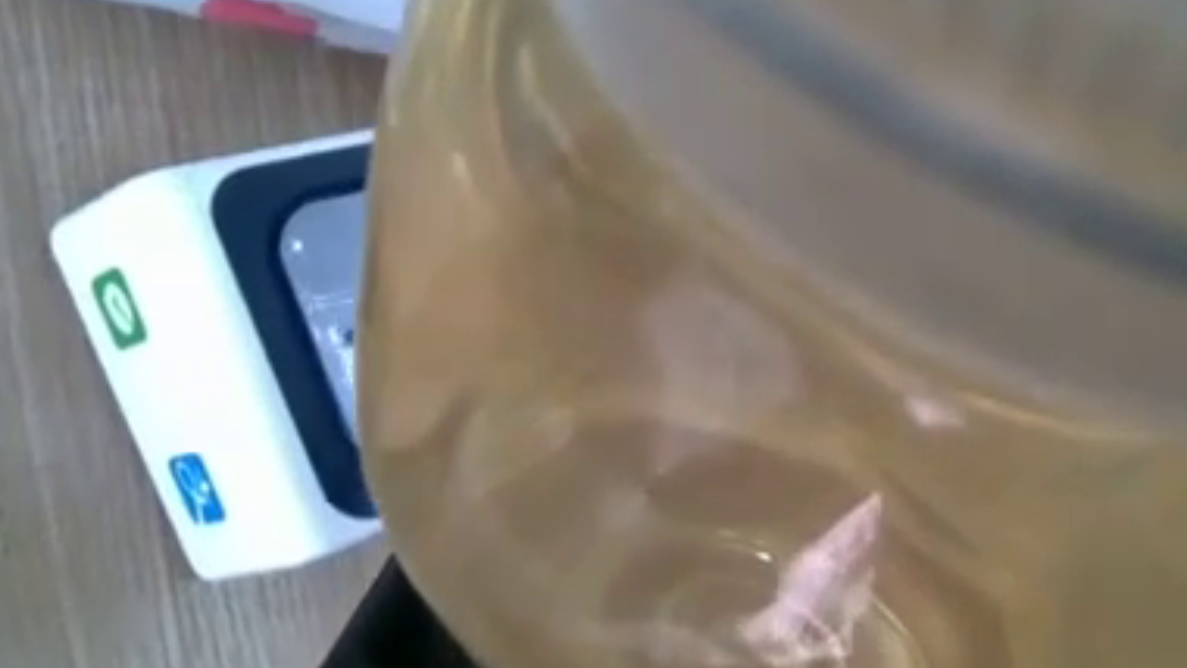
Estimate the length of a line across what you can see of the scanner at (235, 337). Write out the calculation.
True size: about 9.2 cm
Endpoints: (202, 159), (279, 570)
Size in pixels = sqrt((279 - 202)^2 + (570 - 159)^2) = 418 px
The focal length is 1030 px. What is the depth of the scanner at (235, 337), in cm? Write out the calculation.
Distance = focal length * true size / size in pixels = 1030 * 9.2 / 418 = 22.7 cm
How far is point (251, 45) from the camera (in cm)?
28.4
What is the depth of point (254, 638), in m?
0.267
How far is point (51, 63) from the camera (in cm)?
24.8
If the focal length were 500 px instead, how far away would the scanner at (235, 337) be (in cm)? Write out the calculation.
Distance = focal length * true size / size in pixels = 500 * 9.2 / 418 = 11.0 cm
